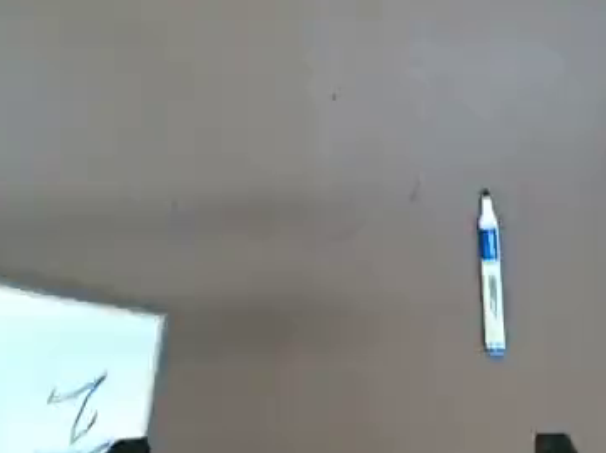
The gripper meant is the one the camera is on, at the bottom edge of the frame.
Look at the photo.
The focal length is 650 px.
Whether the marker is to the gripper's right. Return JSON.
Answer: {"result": true}
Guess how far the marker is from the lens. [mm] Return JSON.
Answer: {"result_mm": 524}
